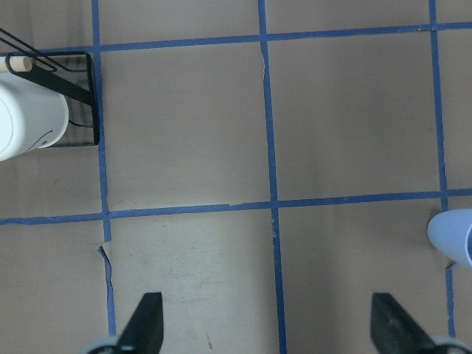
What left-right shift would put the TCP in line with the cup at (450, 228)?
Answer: That's 9.8 in right.
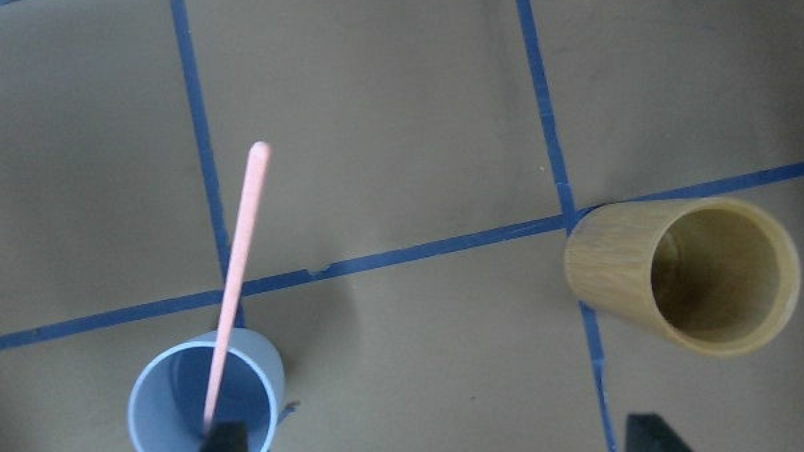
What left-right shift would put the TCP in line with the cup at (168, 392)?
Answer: That's 5.6 in left.
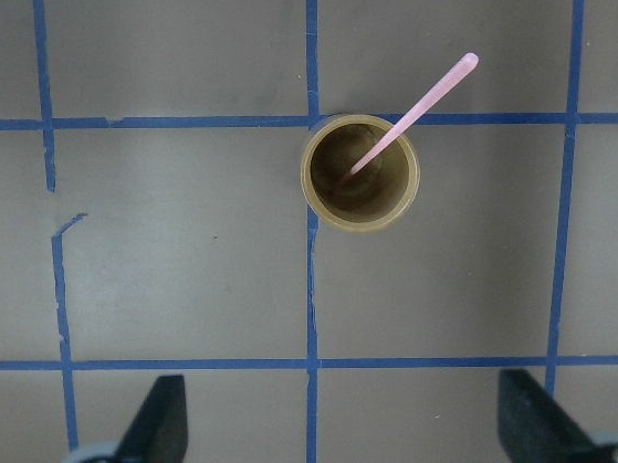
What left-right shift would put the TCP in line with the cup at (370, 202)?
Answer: That's 1.8 in right.
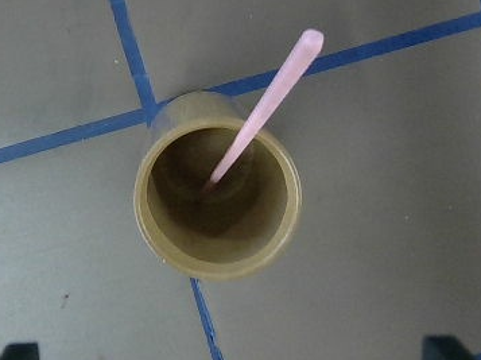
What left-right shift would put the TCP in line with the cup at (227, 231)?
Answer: That's 0.6 in right.
